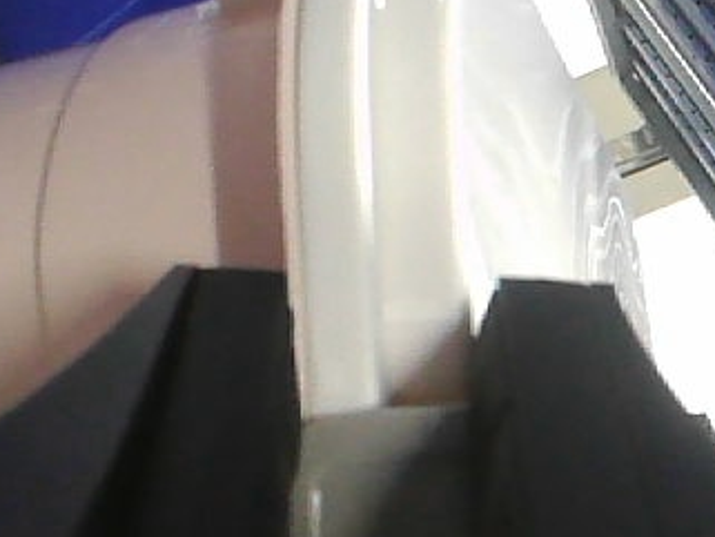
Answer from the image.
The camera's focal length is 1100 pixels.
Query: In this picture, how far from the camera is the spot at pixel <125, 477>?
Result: 3.3 inches.
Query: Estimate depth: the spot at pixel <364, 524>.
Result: Depth: 3.8 inches.
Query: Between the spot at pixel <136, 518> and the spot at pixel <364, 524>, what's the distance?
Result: Roughly 0.9 inches.
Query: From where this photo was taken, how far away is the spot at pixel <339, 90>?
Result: The camera is 4.4 inches from the spot at pixel <339, 90>.
